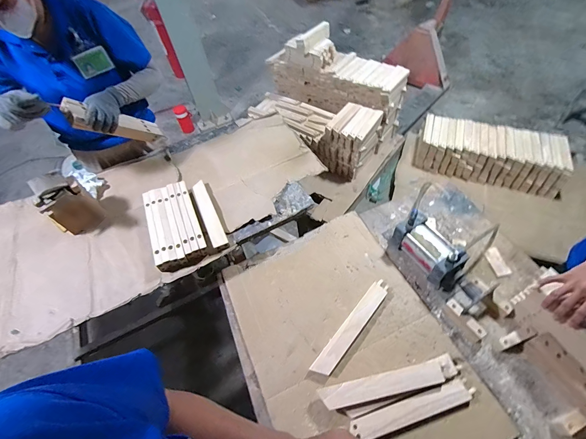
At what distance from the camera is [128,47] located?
99.4 centimetres

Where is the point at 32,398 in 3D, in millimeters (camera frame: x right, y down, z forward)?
(-196, 135, 220)

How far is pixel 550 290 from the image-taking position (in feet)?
2.122

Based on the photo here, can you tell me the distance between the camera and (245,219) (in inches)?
35.81

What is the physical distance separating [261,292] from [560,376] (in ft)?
2.402

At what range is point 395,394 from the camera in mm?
655

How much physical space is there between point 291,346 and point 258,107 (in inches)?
71.16

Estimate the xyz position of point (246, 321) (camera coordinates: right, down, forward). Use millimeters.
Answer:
(-132, 287, 823)

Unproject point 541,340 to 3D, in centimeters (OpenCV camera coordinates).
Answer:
(58.2, 28.5, 68.5)

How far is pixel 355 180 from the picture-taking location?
191.6cm

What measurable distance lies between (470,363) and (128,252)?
99.2 centimetres

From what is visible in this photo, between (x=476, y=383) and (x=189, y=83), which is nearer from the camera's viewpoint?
(x=476, y=383)

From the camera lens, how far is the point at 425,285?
83.3 cm

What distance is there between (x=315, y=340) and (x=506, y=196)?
5.578ft

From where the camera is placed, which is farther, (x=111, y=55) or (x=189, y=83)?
(x=189, y=83)

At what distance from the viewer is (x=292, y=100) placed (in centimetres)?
207.2

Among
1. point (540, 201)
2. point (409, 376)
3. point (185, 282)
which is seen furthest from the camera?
point (540, 201)

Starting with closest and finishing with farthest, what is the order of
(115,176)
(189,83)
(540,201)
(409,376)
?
(409,376) → (115,176) → (540,201) → (189,83)

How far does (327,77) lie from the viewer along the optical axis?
188.8cm

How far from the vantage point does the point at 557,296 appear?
632 mm

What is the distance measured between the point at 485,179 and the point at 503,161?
14.1 cm

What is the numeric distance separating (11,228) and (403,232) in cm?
131.0

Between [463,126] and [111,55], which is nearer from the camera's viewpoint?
[111,55]
